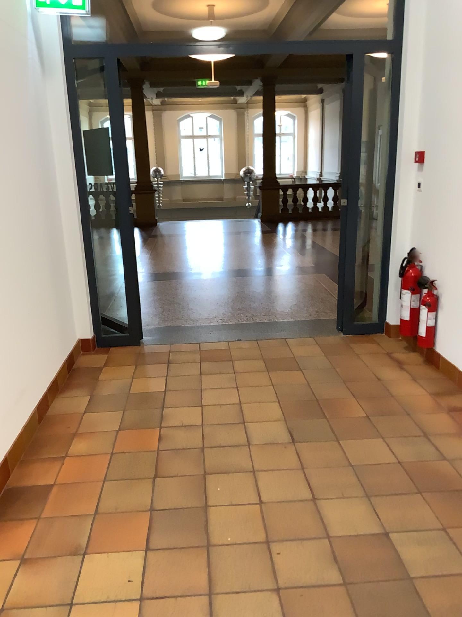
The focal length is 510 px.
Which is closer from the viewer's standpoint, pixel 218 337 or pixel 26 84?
pixel 26 84

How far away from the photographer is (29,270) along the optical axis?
121 inches

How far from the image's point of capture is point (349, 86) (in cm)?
398

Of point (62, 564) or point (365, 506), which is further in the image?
point (365, 506)

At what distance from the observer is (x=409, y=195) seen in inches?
161

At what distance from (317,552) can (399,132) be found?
325 centimetres

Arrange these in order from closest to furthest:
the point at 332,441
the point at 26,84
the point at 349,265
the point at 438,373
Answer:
the point at 332,441, the point at 26,84, the point at 438,373, the point at 349,265

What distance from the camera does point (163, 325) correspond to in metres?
4.85

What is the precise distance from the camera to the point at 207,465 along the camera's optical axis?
2670 millimetres

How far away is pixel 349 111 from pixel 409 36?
0.67 meters

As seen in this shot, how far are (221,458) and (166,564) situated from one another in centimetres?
77

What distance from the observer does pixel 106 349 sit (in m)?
4.27

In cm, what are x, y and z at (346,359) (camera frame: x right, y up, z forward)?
(92, -45, 403)

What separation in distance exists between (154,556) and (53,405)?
5.14ft

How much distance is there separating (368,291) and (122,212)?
7.27 ft

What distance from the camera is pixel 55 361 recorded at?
3.58 metres

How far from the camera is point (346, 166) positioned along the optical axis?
163 inches

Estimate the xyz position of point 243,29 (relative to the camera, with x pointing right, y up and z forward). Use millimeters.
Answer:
(100, 2096, 3932)

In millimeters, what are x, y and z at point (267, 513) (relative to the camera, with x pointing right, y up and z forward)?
(166, -948, 2291)

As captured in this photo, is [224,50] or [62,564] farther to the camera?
[224,50]

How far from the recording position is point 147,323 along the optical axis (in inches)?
193

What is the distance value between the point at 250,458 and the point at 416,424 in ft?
3.41

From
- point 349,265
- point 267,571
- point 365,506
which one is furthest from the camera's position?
point 349,265
